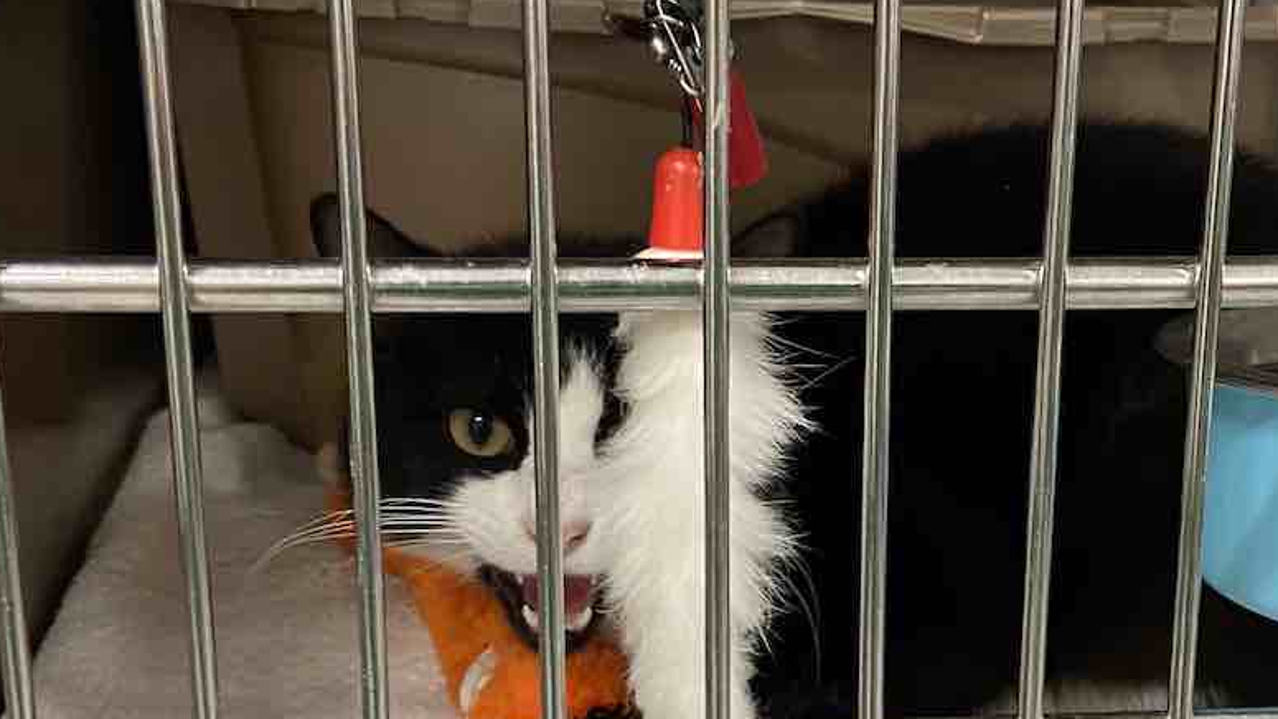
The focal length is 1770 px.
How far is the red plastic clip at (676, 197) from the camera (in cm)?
46.8
